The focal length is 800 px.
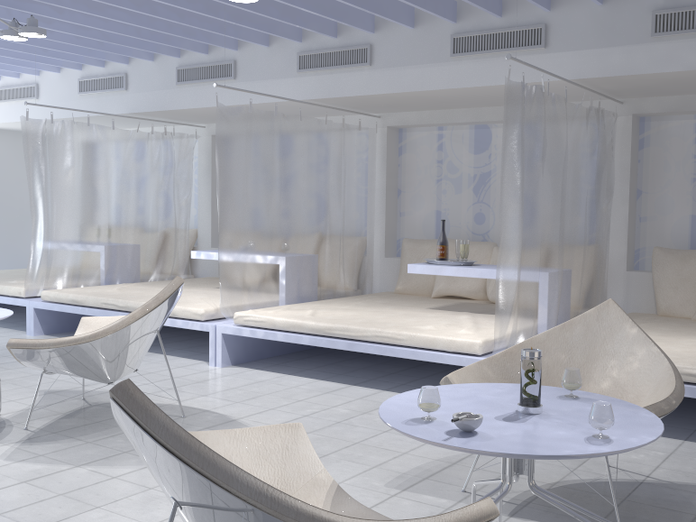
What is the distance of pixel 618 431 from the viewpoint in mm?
2145

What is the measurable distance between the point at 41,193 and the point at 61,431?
3496 mm

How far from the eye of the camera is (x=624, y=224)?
5952 mm

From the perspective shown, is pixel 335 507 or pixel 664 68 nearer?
pixel 335 507

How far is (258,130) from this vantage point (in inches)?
235

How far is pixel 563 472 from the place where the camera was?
3.43 metres

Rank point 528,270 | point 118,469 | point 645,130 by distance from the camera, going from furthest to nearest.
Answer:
1. point 645,130
2. point 528,270
3. point 118,469

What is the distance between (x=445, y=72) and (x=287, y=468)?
3973mm

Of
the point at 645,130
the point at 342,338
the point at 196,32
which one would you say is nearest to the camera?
the point at 342,338

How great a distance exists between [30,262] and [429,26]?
395 centimetres

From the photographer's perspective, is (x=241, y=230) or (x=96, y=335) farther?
(x=241, y=230)

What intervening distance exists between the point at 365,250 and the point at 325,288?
0.64 m

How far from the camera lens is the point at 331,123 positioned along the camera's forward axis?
664 cm

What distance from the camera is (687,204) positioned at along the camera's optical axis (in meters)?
5.86

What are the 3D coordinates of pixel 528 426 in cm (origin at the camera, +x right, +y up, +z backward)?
(50, -46, -219)

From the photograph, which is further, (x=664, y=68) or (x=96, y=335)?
(x=664, y=68)

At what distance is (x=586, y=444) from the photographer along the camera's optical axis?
6.65 feet

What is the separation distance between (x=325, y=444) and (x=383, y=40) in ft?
10.9

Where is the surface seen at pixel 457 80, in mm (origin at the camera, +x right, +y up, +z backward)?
(775, 1275, -5625)

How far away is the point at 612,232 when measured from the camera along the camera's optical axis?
6.01 m

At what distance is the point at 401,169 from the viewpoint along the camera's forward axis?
734 centimetres

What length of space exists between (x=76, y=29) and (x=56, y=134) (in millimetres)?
1106

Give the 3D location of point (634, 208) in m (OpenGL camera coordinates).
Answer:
(2.20, 0.40, -6.05)
